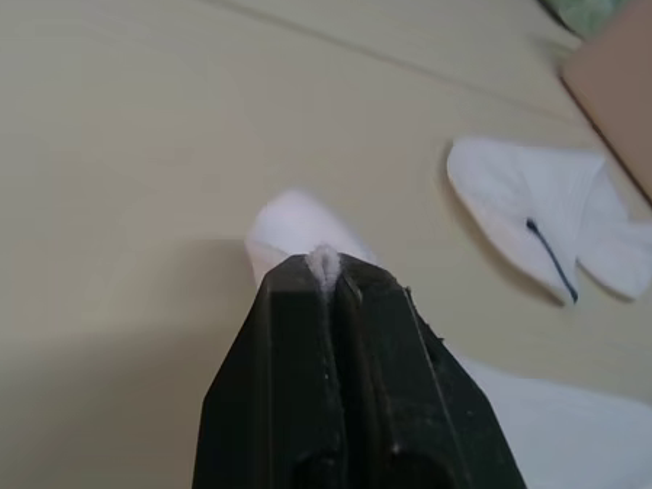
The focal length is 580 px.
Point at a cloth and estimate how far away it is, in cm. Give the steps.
Position in the image: (546, 205)
Endpoints: (496, 141), (634, 298)
Apparent size = √((634 − 496)² + (298 − 141)²) = 209 px
Actual size ≈ 10.4 cm
Depth = focal length × actual size ÷ apparent size = 580 × 10.4 ÷ 209 = 28.9 cm
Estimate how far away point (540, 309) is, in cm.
23.7
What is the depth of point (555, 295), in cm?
25.0
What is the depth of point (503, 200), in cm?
26.3
